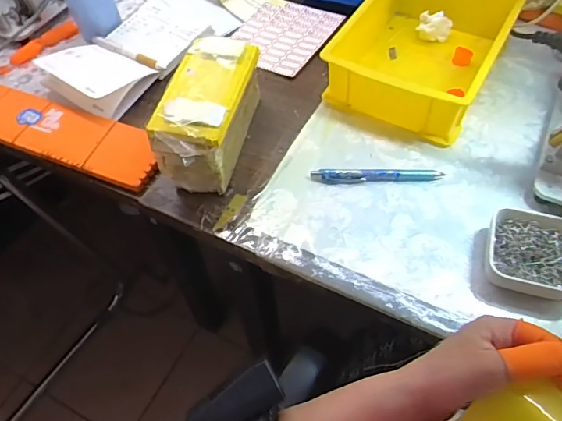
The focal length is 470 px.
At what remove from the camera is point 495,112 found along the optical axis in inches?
22.39

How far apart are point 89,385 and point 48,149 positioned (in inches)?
26.42

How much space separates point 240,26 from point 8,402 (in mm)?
958

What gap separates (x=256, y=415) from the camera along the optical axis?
1.055ft

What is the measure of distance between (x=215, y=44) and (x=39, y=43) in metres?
0.34

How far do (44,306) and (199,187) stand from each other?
0.85 metres

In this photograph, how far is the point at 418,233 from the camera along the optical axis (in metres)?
0.48

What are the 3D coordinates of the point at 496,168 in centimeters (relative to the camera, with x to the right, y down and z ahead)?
(23.9, -4.6, 52.8)

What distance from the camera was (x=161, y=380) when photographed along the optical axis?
104.5 cm

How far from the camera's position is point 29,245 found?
1.17 metres

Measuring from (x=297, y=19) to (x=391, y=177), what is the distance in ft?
1.05

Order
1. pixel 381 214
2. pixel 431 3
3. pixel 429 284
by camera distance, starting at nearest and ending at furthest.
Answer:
1. pixel 429 284
2. pixel 381 214
3. pixel 431 3

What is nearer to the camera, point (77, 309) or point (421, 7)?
point (421, 7)

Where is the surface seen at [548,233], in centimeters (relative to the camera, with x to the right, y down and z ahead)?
(25.1, 2.2, 44.7)

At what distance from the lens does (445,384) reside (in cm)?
30.9

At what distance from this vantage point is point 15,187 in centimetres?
75.4

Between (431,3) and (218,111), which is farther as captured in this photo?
(431,3)

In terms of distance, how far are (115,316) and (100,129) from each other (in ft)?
2.20

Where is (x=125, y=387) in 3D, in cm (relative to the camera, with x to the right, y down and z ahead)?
(-34.5, 39.1, 103.3)

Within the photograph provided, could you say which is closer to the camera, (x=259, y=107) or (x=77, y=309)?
(x=259, y=107)

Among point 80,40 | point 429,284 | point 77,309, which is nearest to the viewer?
point 429,284

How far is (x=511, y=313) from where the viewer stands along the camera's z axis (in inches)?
16.89

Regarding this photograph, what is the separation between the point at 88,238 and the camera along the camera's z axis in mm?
1092
